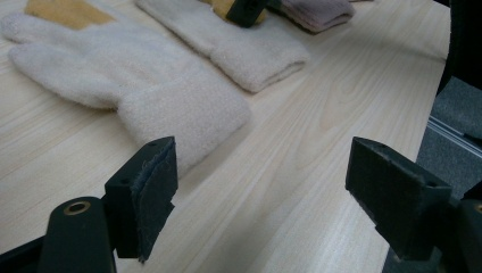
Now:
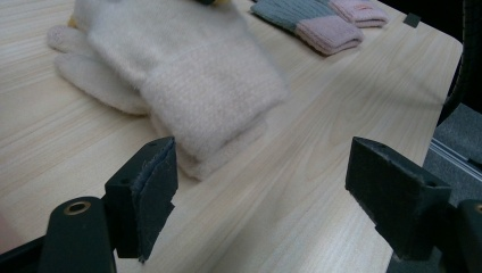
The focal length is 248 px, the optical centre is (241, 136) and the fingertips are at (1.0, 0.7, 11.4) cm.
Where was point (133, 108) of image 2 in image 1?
[98, 102]
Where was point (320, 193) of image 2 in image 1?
[311, 183]
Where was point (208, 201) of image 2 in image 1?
[189, 199]
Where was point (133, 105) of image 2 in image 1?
[97, 98]
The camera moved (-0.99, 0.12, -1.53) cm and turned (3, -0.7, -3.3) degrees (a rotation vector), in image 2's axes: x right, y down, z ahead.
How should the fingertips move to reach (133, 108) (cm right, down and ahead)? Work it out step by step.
Same point in image 1: (98, 102)
Lens distortion: small
Without the rotation = (98, 102) rotated by (-3, 0.7, 3.3) degrees = (105, 107)
Disparity in x = 105 - 133 = -28 px
Pixels from centre = 105 - 241 = -136 px
Depth = (focal length * move right - pixels from centre * move ahead) / disparity = (248 * (-0.99) - (-136) * (-1.53)) / (-28) = (-245.52 - 208.08) / (-28) = -453.6 / (-28) = 16.2 cm
Right of the camera = (x - centre x) * depth / focal length = (133 - 241) * 16.2 / 248 = -7.1 cm
Down from the camera = (y - centre y) * depth / focal length = (108 - 136) * 16.2 / 248 = -1.8 cm
Offset = (right, down, depth) - fingertips = (-7.1, -1.8, 16.2) - (1.0, 0.7, 11.4) = (-8.1, -2.5, 4.8) cm
If I closed now, would that point be between the fingertips? no
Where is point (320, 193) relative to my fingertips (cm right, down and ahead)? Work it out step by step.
Same point in image 1: (311, 183)
Lens distortion: small
Without the rotation = (311, 183) rotated by (-3, 0.7, 3.3) degrees = (312, 201)
Disparity in x = 312 - 320 = -8 px, too small to triangulate
Depth by eye ~ 17.1 cm
Right of the camera = (x - centre x) * depth / focal length = (320 - 241) * 17.1 / 248 = 5.4 cm
Down from the camera = (y - centre y) * depth / focal length = (193 - 136) * 17.1 / 248 = 3.9 cm
Offset = (right, down, depth) - fingertips = (5.4, 3.9, 17.1) - (1.0, 0.7, 11.4) = (4.4, 3.2, 5.7) cm
If I closed now, would that point be between the fingertips? no
